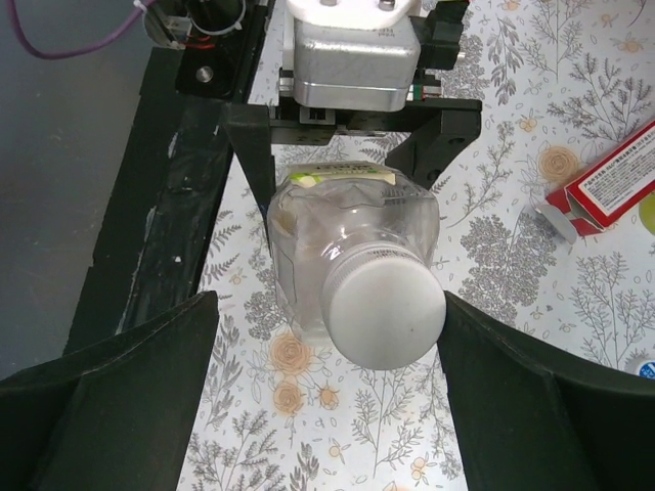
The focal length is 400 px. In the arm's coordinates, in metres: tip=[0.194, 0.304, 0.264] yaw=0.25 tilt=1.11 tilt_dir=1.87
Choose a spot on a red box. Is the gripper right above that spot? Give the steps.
Red box: at (599, 196)
Where the gripper would land: (324, 301)
Error right in the image ≈ 0.224 m
Error up in the image ≈ 0.113 m
Image right, in the arm's axes = (cos(yaw), sin(yaw)) = (cos(0.25), sin(0.25)) = (0.969, 0.247)
Image up, in the arm's axes = (-sin(yaw), cos(yaw)) = (-0.247, 0.969)
Move = error right × image right + error up × image up = 0.224 × (0.969, 0.247) + 0.113 × (-0.247, 0.969) = (0.189, 0.165) m
Target = tip + move = (0.194, 0.304) + (0.189, 0.165) = (0.383, 0.469) m
Distance to move = √(0.189² + 0.165²) = 0.251 m
Lined up (within 0.02 m)? 0.251 ≥ 0.02, so no
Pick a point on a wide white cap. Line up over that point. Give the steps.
Wide white cap: at (383, 301)
Where the gripper would land: (324, 301)
Error right in the image ≈ 0.020 m
Error up in the image ≈ -0.002 m
Image right, in the arm's axes = (cos(yaw), sin(yaw)) = (cos(0.25), sin(0.25)) = (0.969, 0.247)
Image up, in the arm's axes = (-sin(yaw), cos(yaw)) = (-0.247, 0.969)
Move = error right × image right + error up × image up = 0.020 × (0.969, 0.247) + (-0.002) × (-0.247, 0.969) = (0.020, 0.003) m
Target = tip + move = (0.194, 0.304) + (0.020, 0.003) = (0.214, 0.307) m
Distance to move = √(0.020² + 0.003²) = 0.02022 m
Lined up before the move (within 0.02 m)? 0.02022 ≥ 0.02, so no
